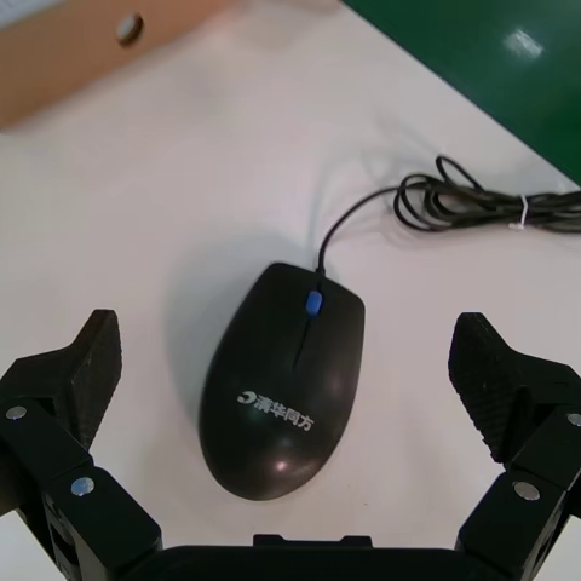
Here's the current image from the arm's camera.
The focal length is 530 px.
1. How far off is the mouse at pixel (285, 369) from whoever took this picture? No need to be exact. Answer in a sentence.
The mouse at pixel (285, 369) is at a depth of 20 centimetres.
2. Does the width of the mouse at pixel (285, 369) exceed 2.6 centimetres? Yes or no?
yes
